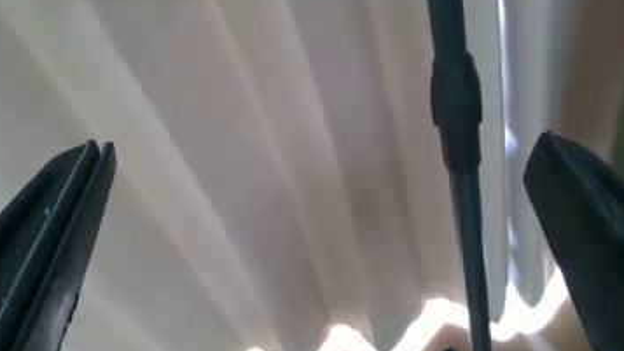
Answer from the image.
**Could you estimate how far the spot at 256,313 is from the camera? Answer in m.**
Roughly 0.99 m from the viewpoint.

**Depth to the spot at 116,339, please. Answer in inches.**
Approximately 39 in.

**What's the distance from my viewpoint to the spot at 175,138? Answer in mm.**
662 mm.

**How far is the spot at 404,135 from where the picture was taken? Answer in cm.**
Approximately 79 cm.

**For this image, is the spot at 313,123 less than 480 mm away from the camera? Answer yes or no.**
no

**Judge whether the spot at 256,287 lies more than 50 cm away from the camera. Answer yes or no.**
yes

